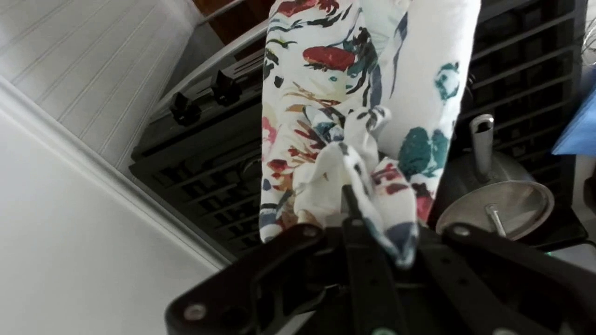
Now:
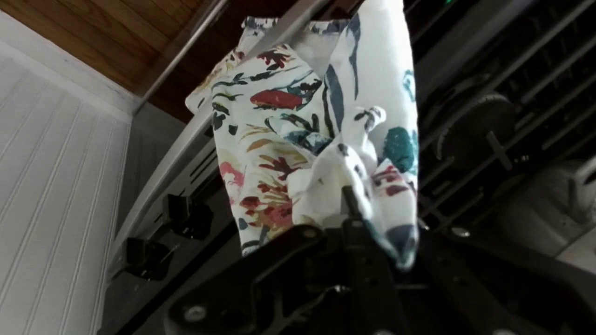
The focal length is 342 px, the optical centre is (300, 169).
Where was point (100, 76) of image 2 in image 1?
out of view
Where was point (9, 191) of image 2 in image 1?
[96, 37]
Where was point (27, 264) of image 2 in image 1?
[96, 90]
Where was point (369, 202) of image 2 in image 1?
moved
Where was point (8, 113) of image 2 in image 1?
out of view
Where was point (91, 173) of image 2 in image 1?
[152, 55]
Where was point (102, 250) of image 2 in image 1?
[143, 110]
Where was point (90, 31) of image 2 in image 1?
out of view
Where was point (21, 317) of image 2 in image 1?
[84, 120]
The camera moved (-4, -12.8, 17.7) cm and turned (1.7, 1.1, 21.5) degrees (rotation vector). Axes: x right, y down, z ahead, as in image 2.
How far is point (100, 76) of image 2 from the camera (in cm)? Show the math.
In image 1: out of view, so can't triangulate
Estimated depth ≈ 109.9 cm
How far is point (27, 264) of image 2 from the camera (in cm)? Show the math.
In image 1: (96, 90)
Lens distortion: small
Without the rotation = (96, 90) rotated by (-1.7, -1.1, -21.5) degrees = (75, 181)
Disparity in y = 181 − 264 = -83 px
Pixels from centre = 181 − 169 = 12 px
Depth = (focal length × move down − pixels from centre × move ahead) ÷ disparity = (342 × (-12.8) − 12 × 17.7) ÷ (-83) = (-4377.6 − 212.4) ÷ (-83) = -4590 ÷ (-83) = 55.3 cm
